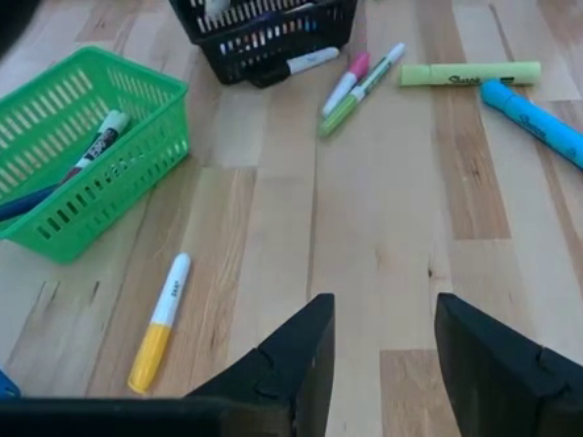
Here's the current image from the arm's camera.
what in-plane offset gets the end effector aligned with the black basket at (x=245, y=37) in the wrist cam view Slide 97 mm left and 94 mm up.
What's the spacing between the jaw tips and the green basket at (x=11, y=152)? I'd put it at 337 mm.
how far ahead along the gripper direction is the pink-capped marker at (x=359, y=67) Approximately 304 mm.
